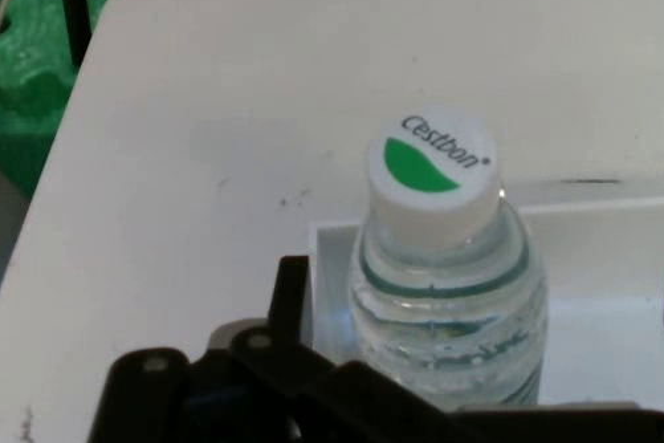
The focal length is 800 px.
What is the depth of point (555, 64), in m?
0.447
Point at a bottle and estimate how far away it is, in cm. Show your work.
Position in the image: (448, 285)
Edge pixels: (351, 259), (538, 259)
Span in pixels = 538 - 351 = 187 px
Real span ≈ 5.2 cm
Distance from the camera = focal length × real span / span in pixels = 800 × 5.2 / 187 = 22.2 cm
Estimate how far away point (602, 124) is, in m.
0.418
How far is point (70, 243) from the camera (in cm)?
42.3
